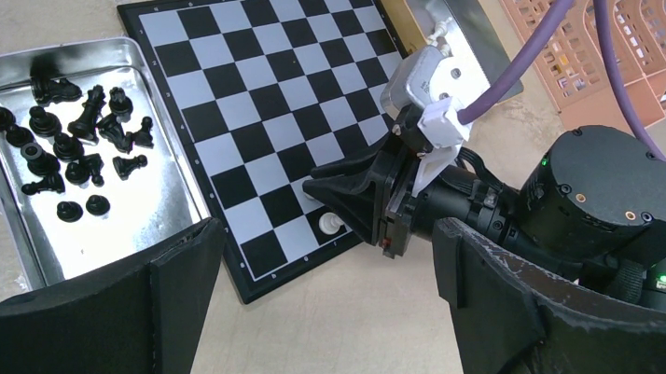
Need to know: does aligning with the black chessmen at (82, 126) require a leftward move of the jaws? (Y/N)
Y.
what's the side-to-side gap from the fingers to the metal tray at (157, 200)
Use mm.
Left: 155 millimeters.
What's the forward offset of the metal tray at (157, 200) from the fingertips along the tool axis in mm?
115 millimeters.
